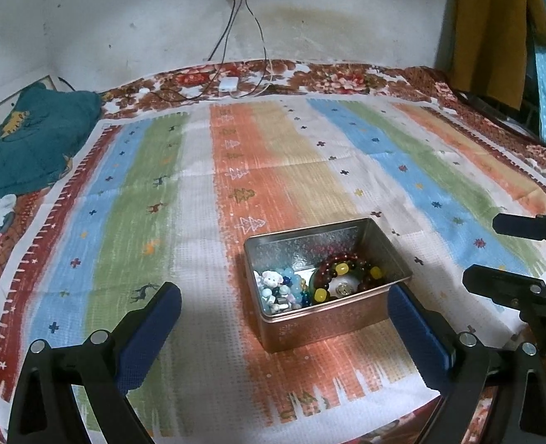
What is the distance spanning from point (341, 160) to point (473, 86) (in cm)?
111.1

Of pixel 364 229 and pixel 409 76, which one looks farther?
pixel 409 76

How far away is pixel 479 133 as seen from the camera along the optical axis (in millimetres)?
706

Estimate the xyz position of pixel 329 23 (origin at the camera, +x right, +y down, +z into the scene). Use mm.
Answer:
(251, -911, 893)

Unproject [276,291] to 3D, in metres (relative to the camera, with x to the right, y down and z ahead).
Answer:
(0.003, 0.074, 0.267)

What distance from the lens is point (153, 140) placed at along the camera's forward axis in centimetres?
56.9

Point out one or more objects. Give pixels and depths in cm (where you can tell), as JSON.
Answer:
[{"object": "teal pillow", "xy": [30, 140]}, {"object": "striped cloth", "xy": [288, 177], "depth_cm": 44.1}, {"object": "white charger", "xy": [228, 86], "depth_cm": 86.8}, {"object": "floral bedspread", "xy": [346, 77], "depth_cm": 94.1}, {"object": "open metal tin", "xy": [379, 248], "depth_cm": 25.6}]

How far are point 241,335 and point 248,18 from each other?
114.5cm

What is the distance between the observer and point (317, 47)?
97.4 centimetres

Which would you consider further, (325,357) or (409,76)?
(409,76)

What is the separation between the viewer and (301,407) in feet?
0.574

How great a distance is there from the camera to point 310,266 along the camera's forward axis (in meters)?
0.292

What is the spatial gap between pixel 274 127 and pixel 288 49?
648 millimetres

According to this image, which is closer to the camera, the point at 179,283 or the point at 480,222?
the point at 179,283

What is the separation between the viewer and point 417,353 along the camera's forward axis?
0.241ft

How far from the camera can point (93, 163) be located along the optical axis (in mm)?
503

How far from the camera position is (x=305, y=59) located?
1.008 metres

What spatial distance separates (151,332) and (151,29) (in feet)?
3.914
